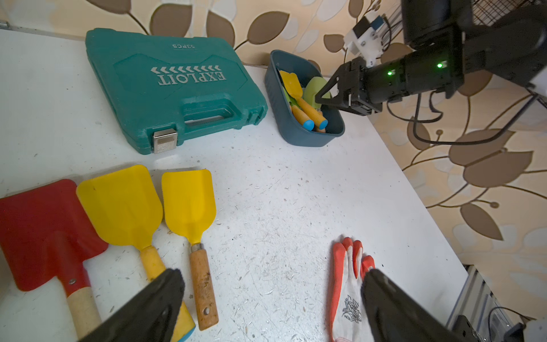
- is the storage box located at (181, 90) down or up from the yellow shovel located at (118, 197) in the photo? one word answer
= up
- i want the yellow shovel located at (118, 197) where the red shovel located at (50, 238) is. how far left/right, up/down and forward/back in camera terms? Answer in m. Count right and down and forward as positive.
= (-0.042, 0.035, -0.038)
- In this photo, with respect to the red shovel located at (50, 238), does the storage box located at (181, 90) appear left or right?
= right
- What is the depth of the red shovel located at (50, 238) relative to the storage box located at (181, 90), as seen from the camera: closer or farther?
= closer
